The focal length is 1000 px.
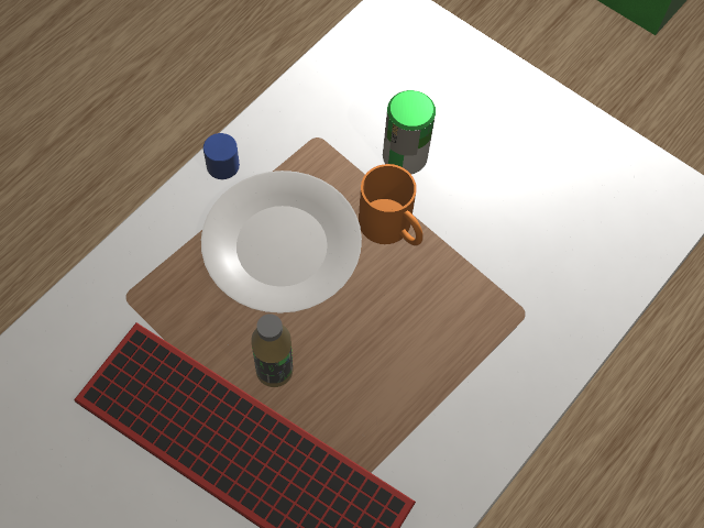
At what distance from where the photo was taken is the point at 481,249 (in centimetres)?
140.3

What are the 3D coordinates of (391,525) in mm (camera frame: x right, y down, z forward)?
(47, 316, 1212)

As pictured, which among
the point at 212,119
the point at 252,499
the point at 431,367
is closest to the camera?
the point at 252,499

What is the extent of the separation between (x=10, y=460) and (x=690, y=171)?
1.022m

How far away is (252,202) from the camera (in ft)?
4.641

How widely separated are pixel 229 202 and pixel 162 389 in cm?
28.6

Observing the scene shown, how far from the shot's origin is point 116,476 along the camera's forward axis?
1.245 meters

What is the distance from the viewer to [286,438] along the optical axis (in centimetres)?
125.6

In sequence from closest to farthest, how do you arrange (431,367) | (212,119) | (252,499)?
(252,499) → (431,367) → (212,119)

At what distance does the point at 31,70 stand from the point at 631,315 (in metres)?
1.869

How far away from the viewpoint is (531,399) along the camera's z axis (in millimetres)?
1307

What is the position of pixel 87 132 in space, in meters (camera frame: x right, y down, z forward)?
(-0.682, -0.339, 2.561)

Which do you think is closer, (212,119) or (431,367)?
(431,367)

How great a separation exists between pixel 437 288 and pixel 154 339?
387mm

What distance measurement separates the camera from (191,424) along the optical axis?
1.261m

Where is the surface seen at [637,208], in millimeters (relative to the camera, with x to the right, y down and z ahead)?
(406, -79, 1440)

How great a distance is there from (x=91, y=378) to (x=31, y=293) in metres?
1.153

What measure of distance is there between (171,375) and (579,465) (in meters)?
1.214

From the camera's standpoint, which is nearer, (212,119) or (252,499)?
(252,499)

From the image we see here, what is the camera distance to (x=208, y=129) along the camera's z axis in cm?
257.6

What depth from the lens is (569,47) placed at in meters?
2.725

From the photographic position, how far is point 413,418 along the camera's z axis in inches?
50.79
